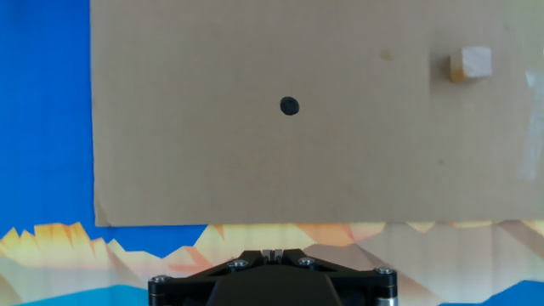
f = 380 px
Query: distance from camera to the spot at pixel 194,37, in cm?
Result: I'd say 45.0 cm.
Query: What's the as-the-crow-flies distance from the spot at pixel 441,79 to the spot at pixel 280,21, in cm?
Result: I get 19.6 cm.
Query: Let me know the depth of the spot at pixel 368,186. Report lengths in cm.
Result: 43.5 cm, roughly.
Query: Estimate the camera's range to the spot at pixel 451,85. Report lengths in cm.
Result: Roughly 43.5 cm.
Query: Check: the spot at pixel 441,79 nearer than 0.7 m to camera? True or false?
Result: true
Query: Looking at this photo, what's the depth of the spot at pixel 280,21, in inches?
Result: Somewhere near 17.6 in.
